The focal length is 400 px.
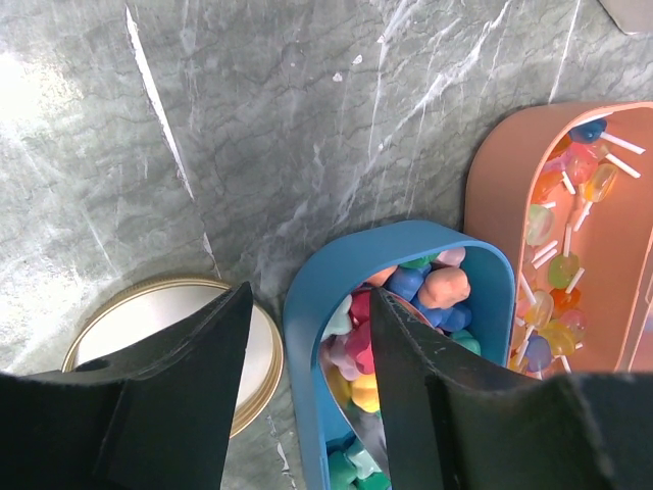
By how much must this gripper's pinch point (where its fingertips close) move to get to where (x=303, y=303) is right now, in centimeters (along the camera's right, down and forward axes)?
(-0.3, 0.5, 1.1)

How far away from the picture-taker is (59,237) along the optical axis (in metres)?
0.137

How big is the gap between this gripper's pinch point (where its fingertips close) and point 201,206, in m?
0.054

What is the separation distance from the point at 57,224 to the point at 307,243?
3.72 inches

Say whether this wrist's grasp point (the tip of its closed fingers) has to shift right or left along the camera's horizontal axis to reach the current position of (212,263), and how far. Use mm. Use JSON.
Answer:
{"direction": "left", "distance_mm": 40}

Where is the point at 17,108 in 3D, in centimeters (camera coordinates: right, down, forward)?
(-9.4, -4.3, 12.1)

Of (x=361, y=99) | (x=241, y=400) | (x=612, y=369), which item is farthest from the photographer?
(x=612, y=369)

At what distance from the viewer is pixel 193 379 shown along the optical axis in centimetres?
8.8

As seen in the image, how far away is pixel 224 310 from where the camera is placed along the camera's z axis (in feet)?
0.377

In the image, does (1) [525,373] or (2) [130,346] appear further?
(1) [525,373]

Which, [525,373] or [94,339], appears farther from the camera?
[525,373]

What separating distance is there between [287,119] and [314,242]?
0.177 ft

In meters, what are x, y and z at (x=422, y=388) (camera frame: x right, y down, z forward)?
(0.018, 0.025, 0.071)

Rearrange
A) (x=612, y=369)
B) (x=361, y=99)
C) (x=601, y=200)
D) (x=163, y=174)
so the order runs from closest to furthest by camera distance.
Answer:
(x=163, y=174)
(x=361, y=99)
(x=601, y=200)
(x=612, y=369)

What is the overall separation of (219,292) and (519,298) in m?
0.169

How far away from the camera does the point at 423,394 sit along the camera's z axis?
71 millimetres

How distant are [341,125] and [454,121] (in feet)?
0.196

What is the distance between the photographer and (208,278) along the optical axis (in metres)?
0.165

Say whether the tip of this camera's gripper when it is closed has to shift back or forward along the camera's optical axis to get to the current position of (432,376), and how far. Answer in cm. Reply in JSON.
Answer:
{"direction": "back", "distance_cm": 8.0}

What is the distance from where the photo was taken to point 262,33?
142 mm

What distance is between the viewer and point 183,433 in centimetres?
8.2

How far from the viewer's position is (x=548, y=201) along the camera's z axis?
216 mm

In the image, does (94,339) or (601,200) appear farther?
(601,200)

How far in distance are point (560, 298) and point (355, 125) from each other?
0.181 meters

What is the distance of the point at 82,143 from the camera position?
131 mm

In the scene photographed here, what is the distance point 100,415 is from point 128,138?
0.110 metres

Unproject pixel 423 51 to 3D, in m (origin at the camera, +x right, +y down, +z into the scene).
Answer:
(0.042, -0.084, 0.170)
